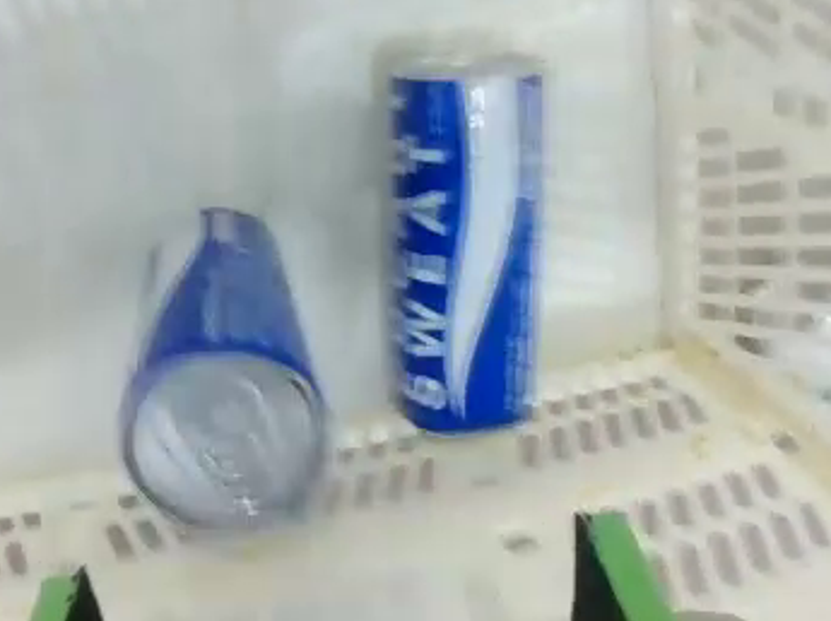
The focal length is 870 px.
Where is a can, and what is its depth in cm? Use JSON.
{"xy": [463, 102], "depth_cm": 27.8}
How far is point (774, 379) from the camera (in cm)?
28.5
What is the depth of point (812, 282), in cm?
25.7
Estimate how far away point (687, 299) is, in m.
0.34
